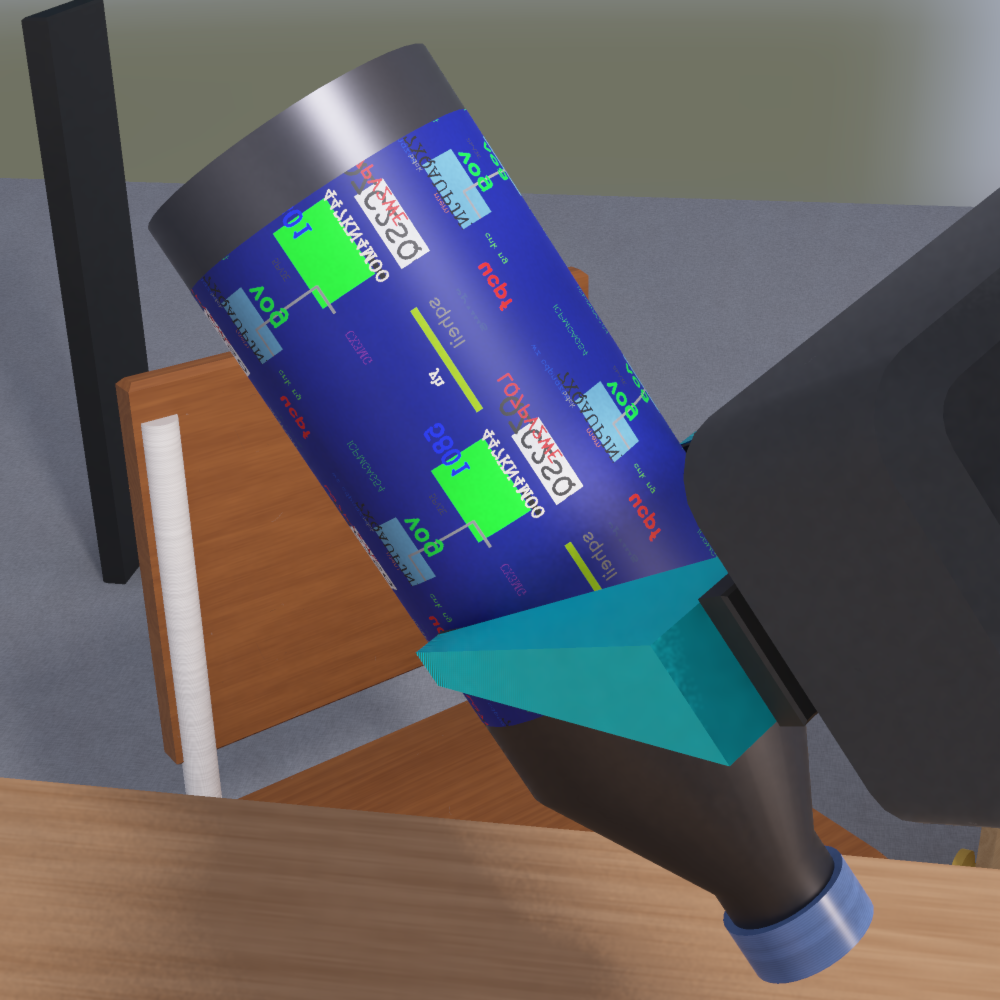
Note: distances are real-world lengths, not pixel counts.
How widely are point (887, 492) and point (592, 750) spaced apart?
0.15 meters

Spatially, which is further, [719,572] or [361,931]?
[361,931]

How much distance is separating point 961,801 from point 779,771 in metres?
0.14

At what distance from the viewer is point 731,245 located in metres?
4.25

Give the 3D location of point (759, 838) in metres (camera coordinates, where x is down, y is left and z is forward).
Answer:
(0.069, -0.053, 0.308)

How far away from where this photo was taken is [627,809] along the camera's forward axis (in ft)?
0.98

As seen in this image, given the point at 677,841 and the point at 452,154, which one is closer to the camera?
the point at 452,154

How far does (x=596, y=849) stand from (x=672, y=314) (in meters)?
3.33

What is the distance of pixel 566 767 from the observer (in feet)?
0.98

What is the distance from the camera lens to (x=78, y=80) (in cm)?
223.7

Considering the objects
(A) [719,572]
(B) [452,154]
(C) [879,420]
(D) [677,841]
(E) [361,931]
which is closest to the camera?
(C) [879,420]

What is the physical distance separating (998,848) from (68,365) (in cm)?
266.9

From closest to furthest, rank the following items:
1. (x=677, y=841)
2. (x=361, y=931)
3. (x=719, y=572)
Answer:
(x=719, y=572)
(x=677, y=841)
(x=361, y=931)

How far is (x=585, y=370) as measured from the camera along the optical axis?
0.952 feet

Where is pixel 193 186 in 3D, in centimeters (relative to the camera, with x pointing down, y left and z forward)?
(-5.8, 5.7, 27.9)

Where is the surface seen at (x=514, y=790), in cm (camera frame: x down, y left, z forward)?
(24.4, -1.2, 126.8)

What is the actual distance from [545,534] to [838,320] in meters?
0.11

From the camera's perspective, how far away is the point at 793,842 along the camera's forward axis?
1.032 feet

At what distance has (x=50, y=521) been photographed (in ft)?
9.02

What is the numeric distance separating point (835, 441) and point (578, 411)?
0.446 ft

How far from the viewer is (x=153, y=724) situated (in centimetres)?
216.5

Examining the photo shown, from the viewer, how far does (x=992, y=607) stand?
14.8cm
